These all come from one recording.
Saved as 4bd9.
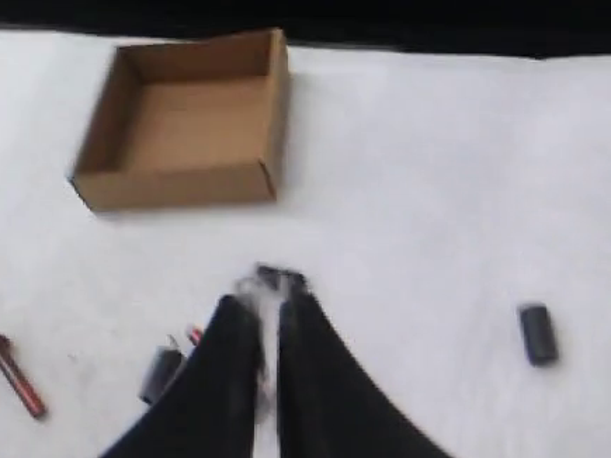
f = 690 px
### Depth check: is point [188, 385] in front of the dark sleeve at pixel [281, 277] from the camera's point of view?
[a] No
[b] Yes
b

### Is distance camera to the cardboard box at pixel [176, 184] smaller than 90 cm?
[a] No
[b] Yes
b

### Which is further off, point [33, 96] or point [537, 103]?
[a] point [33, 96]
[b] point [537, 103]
a

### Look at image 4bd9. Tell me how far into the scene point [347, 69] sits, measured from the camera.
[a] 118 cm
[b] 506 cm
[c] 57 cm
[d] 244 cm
c

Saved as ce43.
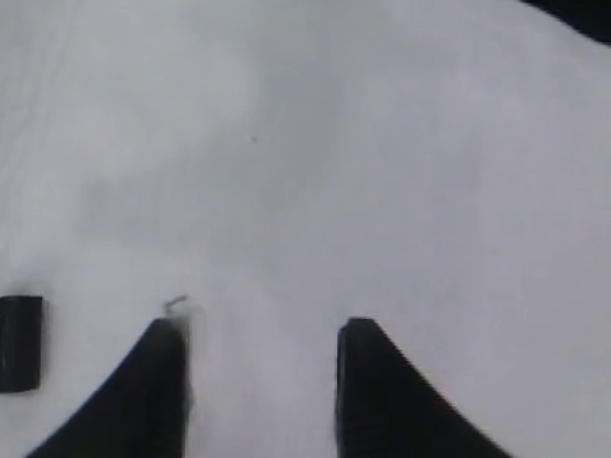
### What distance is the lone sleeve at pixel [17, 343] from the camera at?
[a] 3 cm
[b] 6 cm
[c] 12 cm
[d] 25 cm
d

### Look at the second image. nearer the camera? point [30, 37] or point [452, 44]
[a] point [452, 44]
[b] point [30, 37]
b

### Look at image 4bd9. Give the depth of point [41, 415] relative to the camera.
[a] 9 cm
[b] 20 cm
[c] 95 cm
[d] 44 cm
d

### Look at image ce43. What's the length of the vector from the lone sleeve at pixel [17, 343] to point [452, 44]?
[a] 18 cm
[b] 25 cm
b

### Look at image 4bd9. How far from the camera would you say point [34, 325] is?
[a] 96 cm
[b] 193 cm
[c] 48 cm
c

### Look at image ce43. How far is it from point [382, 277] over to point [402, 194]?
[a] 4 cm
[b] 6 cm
a

